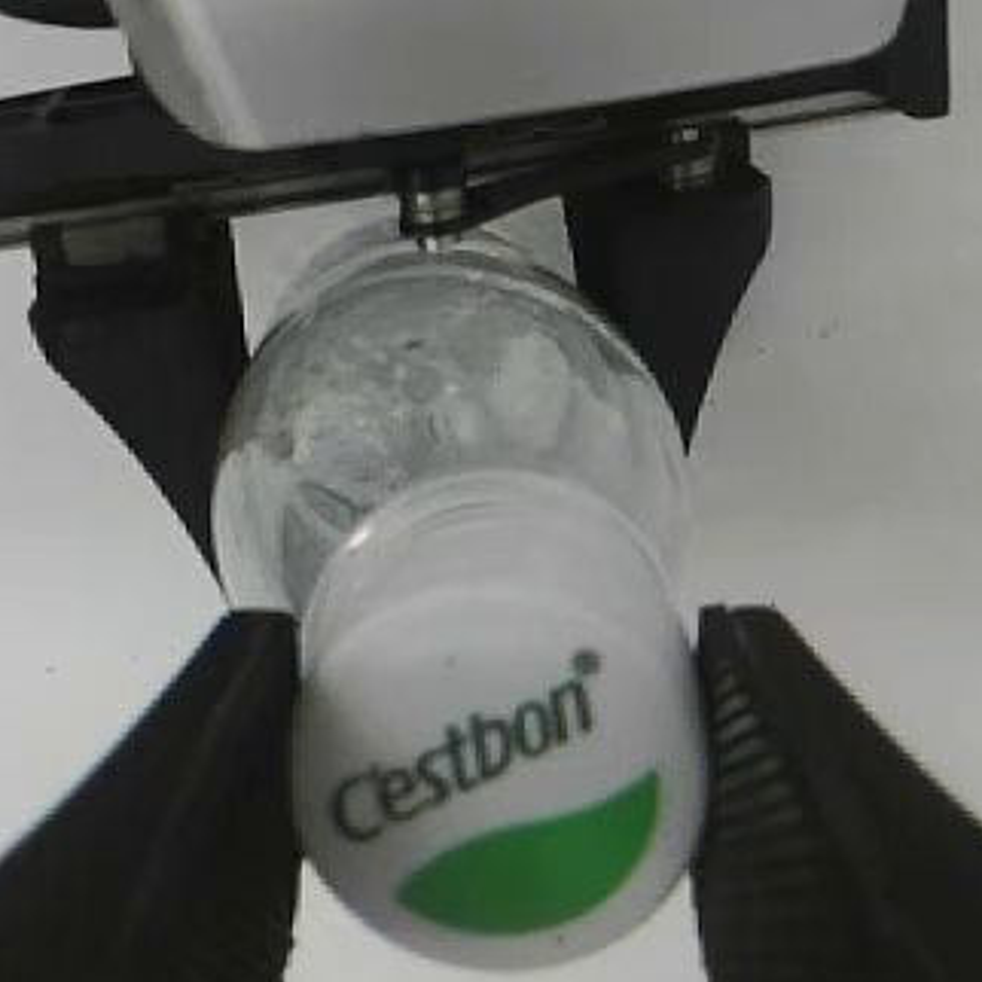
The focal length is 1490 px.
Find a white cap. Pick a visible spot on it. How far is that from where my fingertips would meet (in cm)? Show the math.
Where the fingertips would meet: pixel (503, 721), depth ≈ 12.1 cm
White cap: pixel (498, 733), depth ≈ 9.7 cm
Ahead = object depth − fingertip depth = 9.7 − 12.1 = -2.4 cm
Right of the fingertips ≈ 0.0 cm
Down from the fingertips ≈ -0.4 cm
Distance = √(ahead² + right² + down²) = √((-2.4)² + 0.0² + (-0.4)²) = 2.4 cm
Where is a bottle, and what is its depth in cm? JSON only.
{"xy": [419, 355], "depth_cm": 16.4}
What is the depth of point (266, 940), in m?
0.10
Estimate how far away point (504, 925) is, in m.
0.10
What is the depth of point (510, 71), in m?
0.12
